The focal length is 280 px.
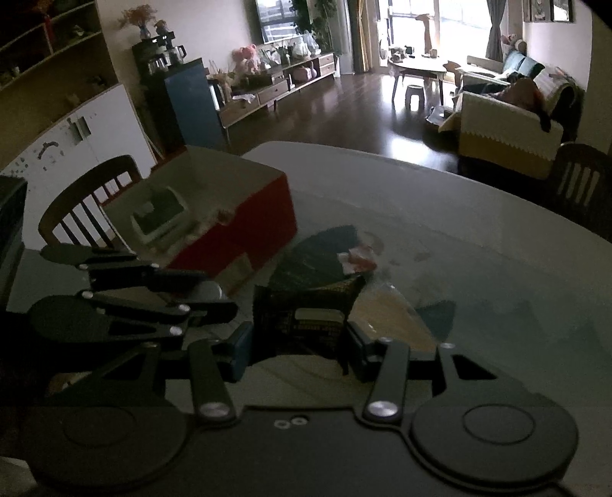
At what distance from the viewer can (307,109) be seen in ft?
9.193

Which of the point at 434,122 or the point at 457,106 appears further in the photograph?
the point at 434,122

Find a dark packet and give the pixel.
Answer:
(306, 310)

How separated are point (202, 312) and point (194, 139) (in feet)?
7.520

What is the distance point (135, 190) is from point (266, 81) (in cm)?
276.4

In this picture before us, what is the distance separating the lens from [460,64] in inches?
107.14

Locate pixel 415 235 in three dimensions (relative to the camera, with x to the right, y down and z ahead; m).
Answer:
(0.167, -0.038, 0.392)

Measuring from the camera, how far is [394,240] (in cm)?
39.3

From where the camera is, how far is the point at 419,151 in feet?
6.503

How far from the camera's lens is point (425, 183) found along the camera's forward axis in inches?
18.63

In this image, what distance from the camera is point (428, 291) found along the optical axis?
33.0cm

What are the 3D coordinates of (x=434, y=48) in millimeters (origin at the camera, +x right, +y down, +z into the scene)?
(1924, -3061, 2890)

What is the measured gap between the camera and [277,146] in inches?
25.46

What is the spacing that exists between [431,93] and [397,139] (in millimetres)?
1606

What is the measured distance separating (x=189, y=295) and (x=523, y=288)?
1.313ft

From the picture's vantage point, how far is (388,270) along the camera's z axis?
361mm

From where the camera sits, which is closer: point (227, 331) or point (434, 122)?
point (227, 331)

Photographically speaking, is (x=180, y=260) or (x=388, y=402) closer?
(x=388, y=402)
